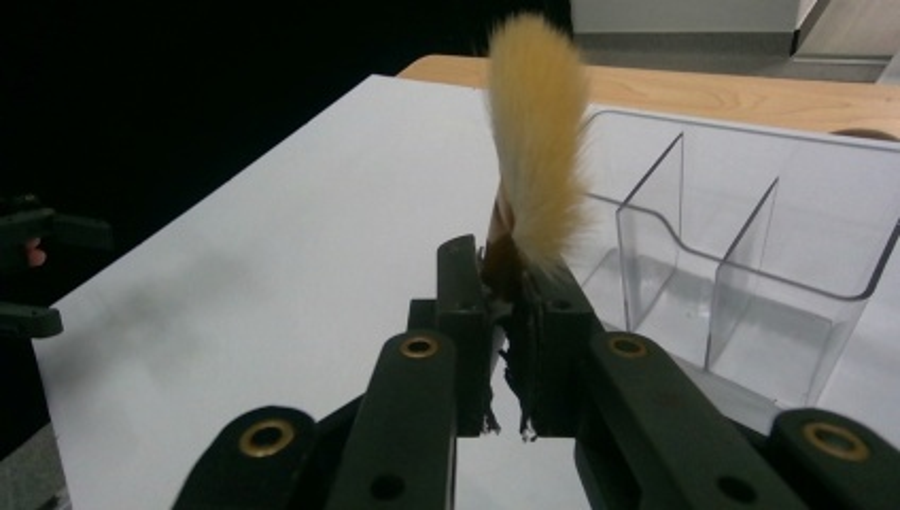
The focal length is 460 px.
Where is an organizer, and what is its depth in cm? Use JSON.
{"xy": [729, 262], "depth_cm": 17.0}
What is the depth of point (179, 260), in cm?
47.0
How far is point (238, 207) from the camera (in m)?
0.508
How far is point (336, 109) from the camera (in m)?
0.602
